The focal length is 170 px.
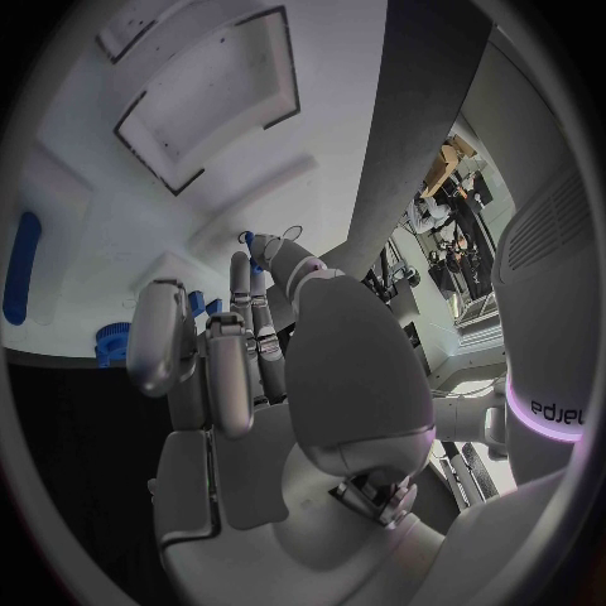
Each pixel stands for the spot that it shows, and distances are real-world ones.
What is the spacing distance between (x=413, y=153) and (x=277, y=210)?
0.178 metres

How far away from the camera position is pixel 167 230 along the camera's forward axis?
9.4cm

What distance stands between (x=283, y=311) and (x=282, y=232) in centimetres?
32.2

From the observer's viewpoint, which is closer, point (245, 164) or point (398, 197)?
point (245, 164)

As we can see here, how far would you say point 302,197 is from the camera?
131mm

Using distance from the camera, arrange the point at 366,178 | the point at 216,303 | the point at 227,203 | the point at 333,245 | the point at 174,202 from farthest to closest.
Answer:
the point at 333,245
the point at 216,303
the point at 366,178
the point at 227,203
the point at 174,202

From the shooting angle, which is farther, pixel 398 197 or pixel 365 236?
pixel 365 236

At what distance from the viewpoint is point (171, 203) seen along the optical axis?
81 millimetres

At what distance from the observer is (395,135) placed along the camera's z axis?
11.9cm

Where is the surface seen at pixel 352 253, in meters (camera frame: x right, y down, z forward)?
(0.118, -0.086, 0.355)

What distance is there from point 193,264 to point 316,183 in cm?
12.0

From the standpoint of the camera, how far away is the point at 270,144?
8.3 centimetres

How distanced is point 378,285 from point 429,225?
209.8 centimetres

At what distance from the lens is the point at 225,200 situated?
9.9cm

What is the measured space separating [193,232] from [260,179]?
0.193 ft

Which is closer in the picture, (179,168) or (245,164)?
(179,168)

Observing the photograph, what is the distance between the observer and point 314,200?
0.142m

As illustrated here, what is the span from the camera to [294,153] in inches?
3.71

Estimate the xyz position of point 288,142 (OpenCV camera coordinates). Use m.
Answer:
(-0.006, -0.078, 0.086)

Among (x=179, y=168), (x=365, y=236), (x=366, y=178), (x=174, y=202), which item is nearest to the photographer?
(x=179, y=168)

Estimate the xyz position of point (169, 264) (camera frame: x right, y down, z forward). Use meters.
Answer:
(-0.107, -0.025, 0.117)

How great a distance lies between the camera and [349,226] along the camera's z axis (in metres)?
0.227
